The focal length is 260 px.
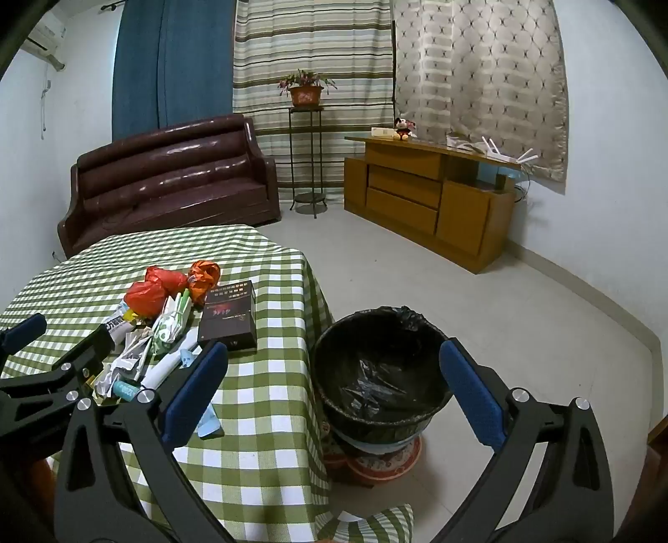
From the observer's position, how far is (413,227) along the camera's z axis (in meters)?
1.645

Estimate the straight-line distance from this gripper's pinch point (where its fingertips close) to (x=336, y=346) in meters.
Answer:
0.286

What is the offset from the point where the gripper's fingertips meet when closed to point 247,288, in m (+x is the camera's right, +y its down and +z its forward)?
(-0.094, -0.017, 0.136)

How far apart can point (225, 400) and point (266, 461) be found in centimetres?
6.2

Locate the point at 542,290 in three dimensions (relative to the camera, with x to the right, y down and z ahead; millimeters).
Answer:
(1257, 120, 1184)

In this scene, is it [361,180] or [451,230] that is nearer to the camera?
[451,230]

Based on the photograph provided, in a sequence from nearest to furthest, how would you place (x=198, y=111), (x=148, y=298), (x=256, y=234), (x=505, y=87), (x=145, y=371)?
(x=145, y=371) < (x=148, y=298) < (x=256, y=234) < (x=505, y=87) < (x=198, y=111)

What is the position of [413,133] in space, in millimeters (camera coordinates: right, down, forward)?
(594, -1022, 1676)

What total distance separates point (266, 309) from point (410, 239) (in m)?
1.582

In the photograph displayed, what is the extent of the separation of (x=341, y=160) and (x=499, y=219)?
1472 millimetres

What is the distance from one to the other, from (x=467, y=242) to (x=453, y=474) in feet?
3.857

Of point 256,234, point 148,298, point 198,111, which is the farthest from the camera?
point 198,111

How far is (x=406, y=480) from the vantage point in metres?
0.487

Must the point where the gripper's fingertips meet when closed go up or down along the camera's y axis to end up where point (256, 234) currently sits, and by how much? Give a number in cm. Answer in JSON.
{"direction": "up", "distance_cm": 10.7}

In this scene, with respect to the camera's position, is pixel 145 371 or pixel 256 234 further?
pixel 256 234

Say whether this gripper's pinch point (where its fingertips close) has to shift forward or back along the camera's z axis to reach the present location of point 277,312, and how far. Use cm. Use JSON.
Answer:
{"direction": "forward", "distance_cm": 13.3}

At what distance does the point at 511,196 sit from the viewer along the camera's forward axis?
1.261 meters

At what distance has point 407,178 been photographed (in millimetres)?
1535

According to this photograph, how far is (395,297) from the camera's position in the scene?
1200mm

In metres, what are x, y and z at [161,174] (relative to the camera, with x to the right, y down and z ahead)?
(-1.499, -0.829, 1.756)

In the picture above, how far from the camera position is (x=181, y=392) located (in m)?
0.067

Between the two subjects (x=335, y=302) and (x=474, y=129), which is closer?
(x=335, y=302)

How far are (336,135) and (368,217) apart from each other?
0.827m

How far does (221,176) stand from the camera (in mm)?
1975

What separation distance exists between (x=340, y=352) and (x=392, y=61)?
2.488m

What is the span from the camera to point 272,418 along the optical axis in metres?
0.162

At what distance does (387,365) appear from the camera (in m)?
0.437
